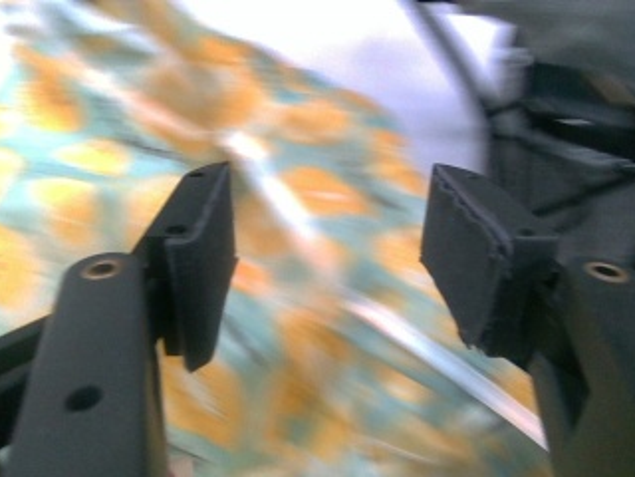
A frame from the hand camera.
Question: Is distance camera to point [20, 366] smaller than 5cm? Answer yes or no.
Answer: no

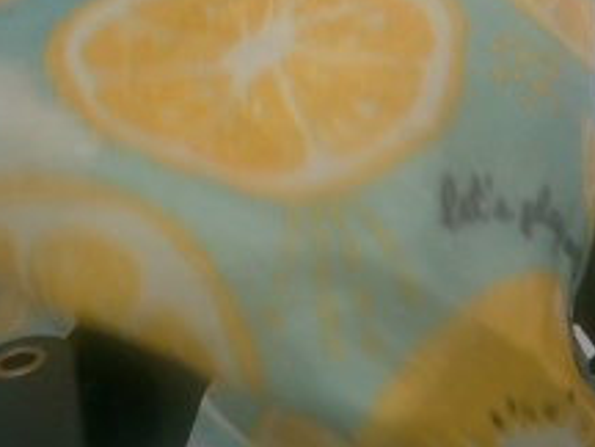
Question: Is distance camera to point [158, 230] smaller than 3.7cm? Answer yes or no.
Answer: no

